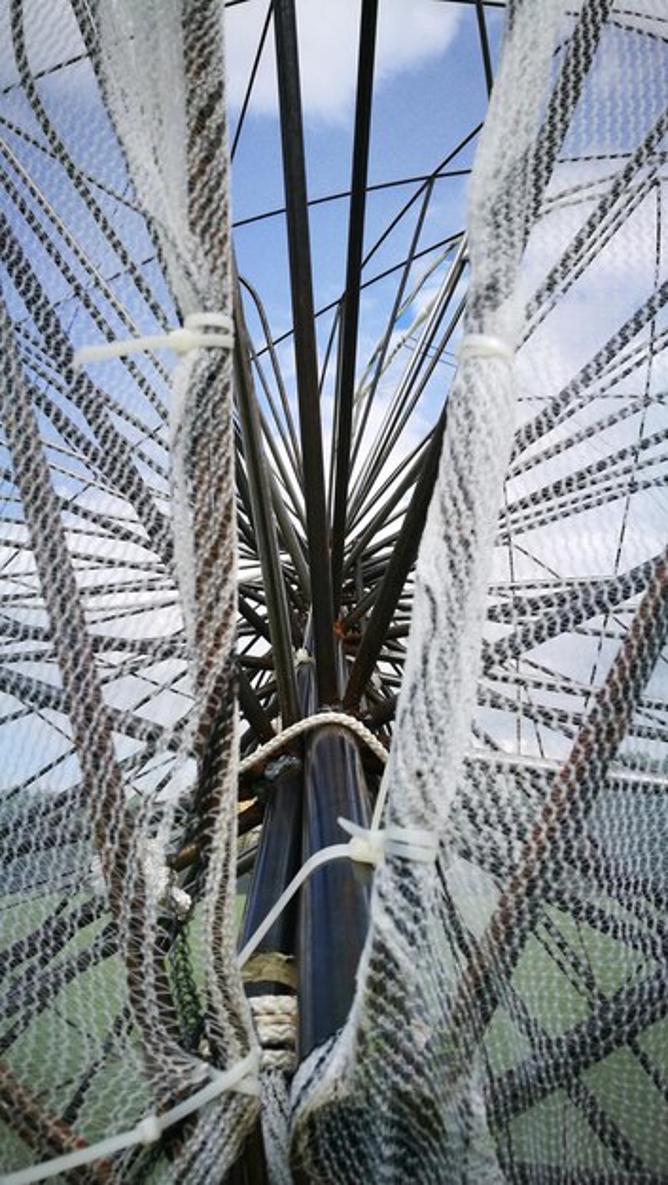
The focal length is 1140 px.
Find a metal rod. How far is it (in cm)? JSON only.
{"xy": [265, 521], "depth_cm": 100.0}
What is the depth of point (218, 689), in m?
0.654
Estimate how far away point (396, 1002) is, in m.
0.609
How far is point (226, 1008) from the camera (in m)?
0.642
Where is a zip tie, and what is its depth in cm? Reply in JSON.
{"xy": [167, 339], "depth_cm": 64.8}
